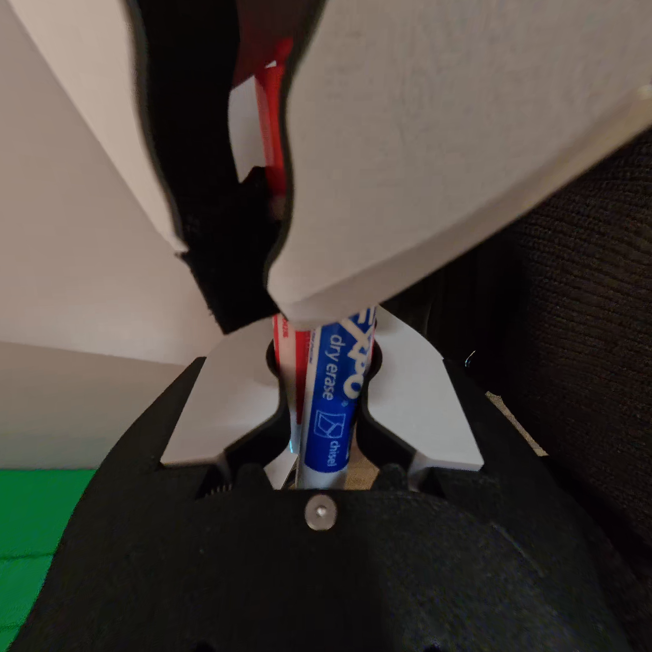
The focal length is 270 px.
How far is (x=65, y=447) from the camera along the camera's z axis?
16.4cm

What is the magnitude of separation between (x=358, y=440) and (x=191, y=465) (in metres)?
0.043

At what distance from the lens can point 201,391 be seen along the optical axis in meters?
0.079

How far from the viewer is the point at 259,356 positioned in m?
0.093

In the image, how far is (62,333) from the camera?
0.445 feet

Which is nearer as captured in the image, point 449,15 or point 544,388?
point 449,15

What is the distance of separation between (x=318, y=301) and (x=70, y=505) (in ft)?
0.668

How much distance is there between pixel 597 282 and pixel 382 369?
0.561 feet

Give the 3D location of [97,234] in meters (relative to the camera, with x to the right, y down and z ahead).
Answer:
(-0.101, -0.041, 0.121)

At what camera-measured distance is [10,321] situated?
0.127 m

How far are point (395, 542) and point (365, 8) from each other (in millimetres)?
66

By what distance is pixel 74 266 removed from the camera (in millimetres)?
124

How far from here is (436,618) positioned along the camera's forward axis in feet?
0.127

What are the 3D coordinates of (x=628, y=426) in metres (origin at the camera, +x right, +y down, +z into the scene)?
(0.191, 0.063, 0.173)

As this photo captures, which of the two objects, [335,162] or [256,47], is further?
[256,47]

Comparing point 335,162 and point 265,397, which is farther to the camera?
point 265,397

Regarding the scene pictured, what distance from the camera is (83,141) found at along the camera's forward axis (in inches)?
4.18

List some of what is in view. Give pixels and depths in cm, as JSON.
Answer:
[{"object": "blue label", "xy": [331, 405], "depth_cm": 8.0}, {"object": "red label", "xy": [294, 356], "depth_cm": 8.7}]
